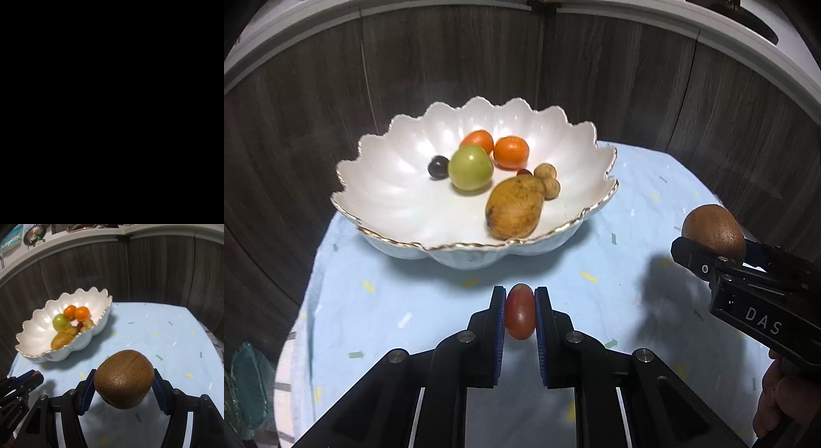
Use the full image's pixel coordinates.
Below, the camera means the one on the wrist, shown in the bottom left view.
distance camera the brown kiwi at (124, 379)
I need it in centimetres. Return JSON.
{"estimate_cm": 7.7}
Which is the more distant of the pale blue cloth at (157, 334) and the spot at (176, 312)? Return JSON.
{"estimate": "spot at (176, 312)"}
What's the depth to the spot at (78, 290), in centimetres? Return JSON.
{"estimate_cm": 33.7}
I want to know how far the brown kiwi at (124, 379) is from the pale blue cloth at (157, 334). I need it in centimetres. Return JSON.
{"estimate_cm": 17.3}
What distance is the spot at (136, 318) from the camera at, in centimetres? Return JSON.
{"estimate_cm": 27.4}
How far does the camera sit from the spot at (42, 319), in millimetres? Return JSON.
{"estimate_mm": 305}
